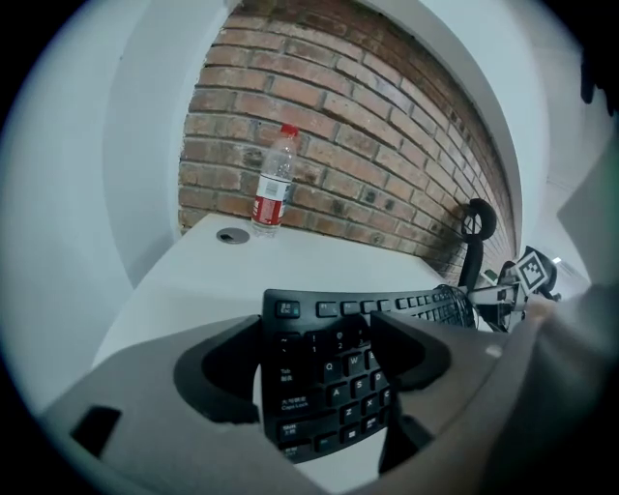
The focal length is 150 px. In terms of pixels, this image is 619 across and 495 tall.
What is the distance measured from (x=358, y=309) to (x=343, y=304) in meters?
0.013

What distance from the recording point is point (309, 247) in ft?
1.113

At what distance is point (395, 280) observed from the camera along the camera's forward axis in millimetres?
327

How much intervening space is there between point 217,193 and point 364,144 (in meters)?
0.386

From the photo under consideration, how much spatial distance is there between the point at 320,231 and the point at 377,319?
341 millimetres

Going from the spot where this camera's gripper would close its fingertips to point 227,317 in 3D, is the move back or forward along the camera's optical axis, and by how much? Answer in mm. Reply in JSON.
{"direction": "forward", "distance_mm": 29}

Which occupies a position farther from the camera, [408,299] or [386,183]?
[386,183]

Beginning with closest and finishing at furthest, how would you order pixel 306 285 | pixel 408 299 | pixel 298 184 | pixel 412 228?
pixel 408 299 → pixel 306 285 → pixel 298 184 → pixel 412 228

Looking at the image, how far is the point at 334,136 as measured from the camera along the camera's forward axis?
11.78 inches

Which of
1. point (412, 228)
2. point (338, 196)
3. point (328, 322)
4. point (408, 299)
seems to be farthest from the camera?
point (412, 228)

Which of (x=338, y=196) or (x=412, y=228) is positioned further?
(x=412, y=228)

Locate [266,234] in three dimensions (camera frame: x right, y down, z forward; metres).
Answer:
(-0.099, -0.022, 0.300)

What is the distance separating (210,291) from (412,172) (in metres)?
0.565

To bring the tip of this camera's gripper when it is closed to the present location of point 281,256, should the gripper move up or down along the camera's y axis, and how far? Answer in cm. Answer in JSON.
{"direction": "up", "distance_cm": 3.1}

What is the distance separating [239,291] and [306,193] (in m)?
0.275

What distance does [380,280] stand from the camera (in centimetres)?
30.8

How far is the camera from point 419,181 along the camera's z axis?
39.7cm

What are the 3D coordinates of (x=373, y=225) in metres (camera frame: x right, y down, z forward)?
(0.193, -0.062, 0.446)

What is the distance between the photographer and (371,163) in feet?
1.140

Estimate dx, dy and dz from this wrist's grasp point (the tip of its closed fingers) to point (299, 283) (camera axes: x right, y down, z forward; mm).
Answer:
(-30, 8, 116)

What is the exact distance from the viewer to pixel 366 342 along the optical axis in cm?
9.8

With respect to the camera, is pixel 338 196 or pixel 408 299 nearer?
pixel 408 299

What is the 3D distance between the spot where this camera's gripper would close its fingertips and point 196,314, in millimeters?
137

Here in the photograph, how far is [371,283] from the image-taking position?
287 millimetres

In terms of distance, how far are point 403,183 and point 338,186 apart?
21.7cm

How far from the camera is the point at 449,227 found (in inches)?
21.16

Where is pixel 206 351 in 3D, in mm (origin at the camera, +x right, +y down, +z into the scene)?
(-47, 47, 47)
